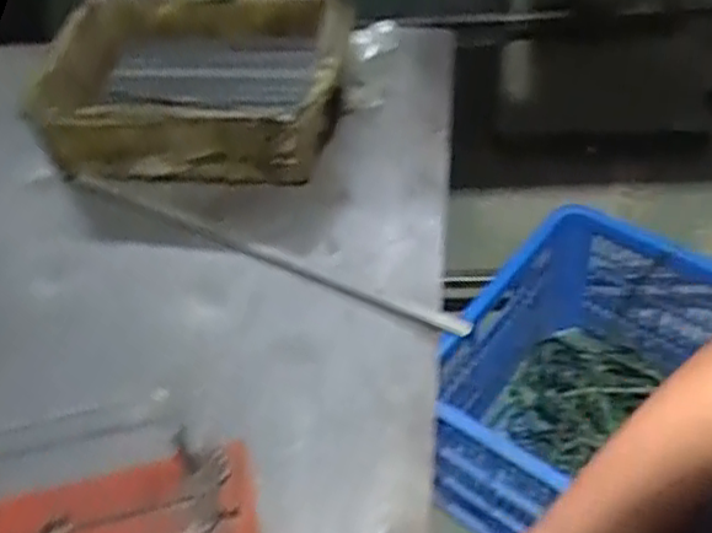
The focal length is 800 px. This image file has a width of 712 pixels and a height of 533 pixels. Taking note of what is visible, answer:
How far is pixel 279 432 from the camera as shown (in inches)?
20.35

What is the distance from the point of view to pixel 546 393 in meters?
1.23

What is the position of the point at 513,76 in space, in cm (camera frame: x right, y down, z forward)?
(32.9, -39.7, 166.4)

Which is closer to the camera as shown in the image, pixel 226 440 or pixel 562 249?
pixel 226 440

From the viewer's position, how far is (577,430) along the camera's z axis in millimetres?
1169

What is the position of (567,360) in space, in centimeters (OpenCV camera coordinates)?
(33.9, 15.1, 127.6)

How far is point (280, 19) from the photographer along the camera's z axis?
712 millimetres

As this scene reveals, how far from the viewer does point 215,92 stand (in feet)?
2.22

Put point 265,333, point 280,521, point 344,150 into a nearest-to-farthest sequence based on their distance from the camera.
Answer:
point 280,521
point 265,333
point 344,150

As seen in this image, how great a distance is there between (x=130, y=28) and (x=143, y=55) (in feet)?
0.09

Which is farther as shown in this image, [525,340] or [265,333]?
[525,340]

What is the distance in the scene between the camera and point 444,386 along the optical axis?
1.12 meters

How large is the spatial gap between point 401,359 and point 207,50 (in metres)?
0.38

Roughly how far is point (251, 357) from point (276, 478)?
93 mm

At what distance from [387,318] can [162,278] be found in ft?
0.54

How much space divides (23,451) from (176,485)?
10.6cm

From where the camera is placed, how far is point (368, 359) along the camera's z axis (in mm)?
552

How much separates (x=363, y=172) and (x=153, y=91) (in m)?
0.20

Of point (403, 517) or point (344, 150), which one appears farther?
point (344, 150)

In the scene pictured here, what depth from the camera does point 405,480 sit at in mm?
487

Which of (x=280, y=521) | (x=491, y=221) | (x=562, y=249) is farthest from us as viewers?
(x=491, y=221)

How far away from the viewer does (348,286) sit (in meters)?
0.59

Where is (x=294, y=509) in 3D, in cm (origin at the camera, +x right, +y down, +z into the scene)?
(-3.7, 14.5, 47.9)
